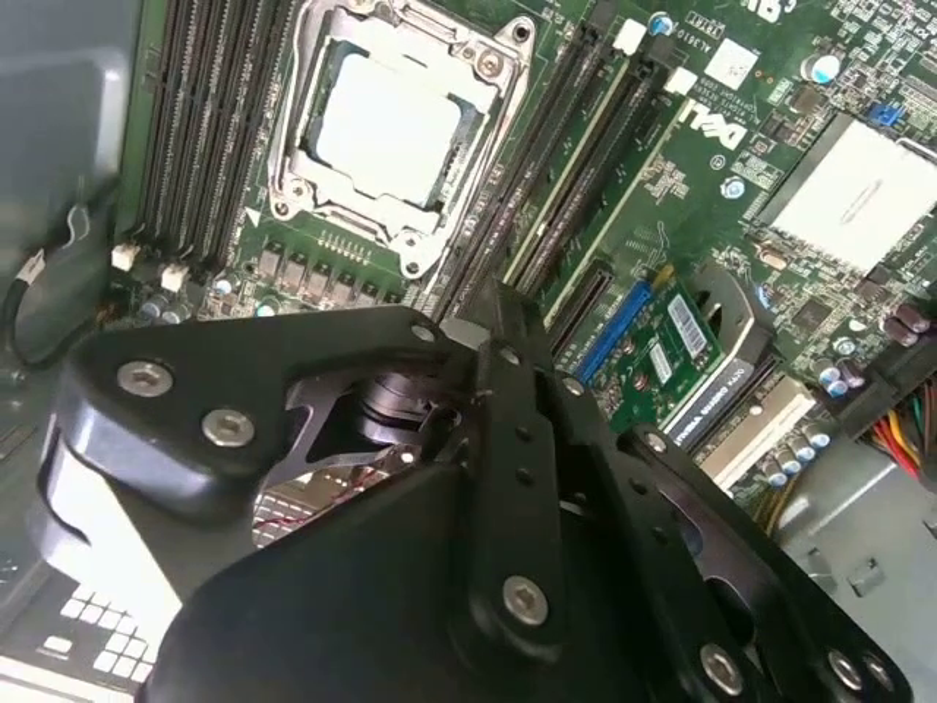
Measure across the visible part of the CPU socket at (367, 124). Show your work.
Actual size ≈ 7.8 cm
Edge pixels: (280, 106), (496, 153)
Size in the image = √((496 - 280)² + (153 - 106)²) = 221 px
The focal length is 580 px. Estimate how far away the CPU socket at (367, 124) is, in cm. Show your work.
Distance from the camera = focal length · actual size / size in the image = 580 · 7.8 / 221 = 20.5 cm
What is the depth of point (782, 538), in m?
0.273
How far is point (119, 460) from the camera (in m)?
0.070
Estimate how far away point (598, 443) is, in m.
0.107
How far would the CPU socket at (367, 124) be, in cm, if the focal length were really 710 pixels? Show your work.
Distance from the camera = focal length · actual size / size in the image = 710 · 7.8 / 221 = 25.1 cm
